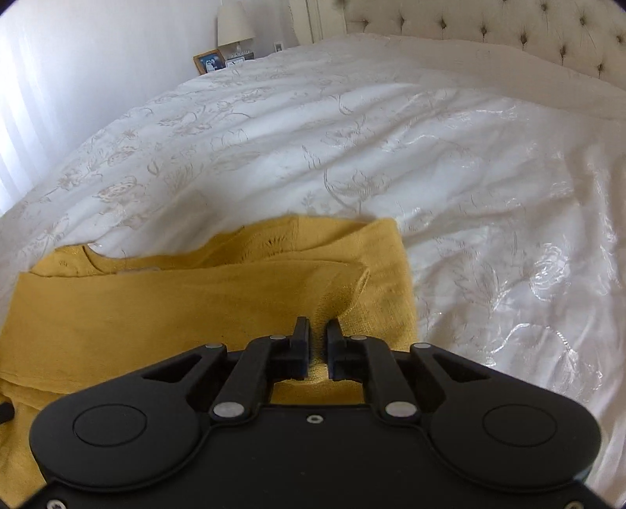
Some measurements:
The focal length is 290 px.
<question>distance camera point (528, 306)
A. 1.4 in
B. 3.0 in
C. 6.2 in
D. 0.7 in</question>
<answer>C. 6.2 in</answer>
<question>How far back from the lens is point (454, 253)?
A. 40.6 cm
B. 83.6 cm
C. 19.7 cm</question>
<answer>C. 19.7 cm</answer>
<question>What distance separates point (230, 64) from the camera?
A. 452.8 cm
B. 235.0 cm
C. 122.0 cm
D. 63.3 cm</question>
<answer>C. 122.0 cm</answer>
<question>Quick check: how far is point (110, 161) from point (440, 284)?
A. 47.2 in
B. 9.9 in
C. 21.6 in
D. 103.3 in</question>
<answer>C. 21.6 in</answer>
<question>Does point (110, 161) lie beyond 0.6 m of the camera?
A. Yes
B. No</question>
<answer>B. No</answer>
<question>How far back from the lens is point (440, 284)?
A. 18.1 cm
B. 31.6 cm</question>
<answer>A. 18.1 cm</answer>
